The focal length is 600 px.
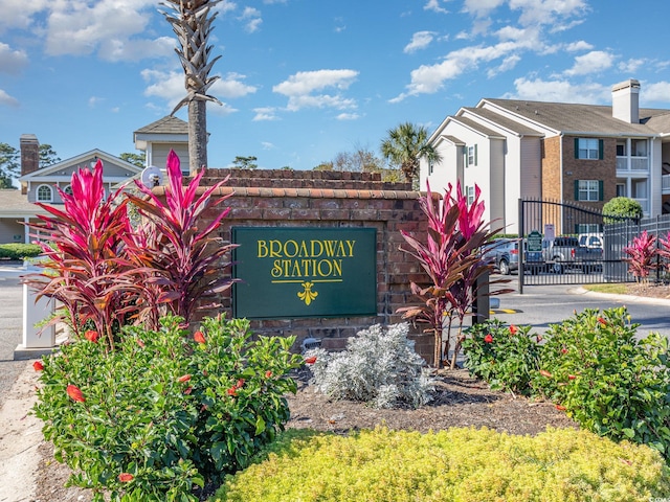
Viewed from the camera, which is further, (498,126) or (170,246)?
(498,126)

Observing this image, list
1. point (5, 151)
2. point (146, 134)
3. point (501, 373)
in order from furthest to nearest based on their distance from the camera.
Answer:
point (5, 151) > point (146, 134) > point (501, 373)

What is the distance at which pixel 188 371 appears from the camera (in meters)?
3.07

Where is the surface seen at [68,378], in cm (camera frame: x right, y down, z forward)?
(-146, 70, 328)

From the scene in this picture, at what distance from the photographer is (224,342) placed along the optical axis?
3.32m

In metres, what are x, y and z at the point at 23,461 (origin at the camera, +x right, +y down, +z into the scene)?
(-2.06, 1.40, 3.96)

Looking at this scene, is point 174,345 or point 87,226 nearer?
point 174,345

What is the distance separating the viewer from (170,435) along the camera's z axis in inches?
106

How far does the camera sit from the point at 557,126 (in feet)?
108

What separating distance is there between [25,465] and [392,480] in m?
2.58

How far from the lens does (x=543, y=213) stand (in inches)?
1331

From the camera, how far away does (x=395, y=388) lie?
4.24 meters

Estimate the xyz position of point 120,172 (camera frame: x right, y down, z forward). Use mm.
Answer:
(-11858, -4378, 33125)

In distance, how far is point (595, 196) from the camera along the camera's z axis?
33.8 meters

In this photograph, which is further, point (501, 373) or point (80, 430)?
point (501, 373)

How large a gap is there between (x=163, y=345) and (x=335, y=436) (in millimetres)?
1058

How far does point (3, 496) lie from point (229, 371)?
1578 millimetres

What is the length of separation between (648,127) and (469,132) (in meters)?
11.3

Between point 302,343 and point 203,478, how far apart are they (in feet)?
9.57

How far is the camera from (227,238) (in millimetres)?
5633

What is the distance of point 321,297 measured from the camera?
5.84m

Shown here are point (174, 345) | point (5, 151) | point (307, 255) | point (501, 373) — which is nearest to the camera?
point (174, 345)

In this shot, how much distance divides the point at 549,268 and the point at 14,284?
20.2m
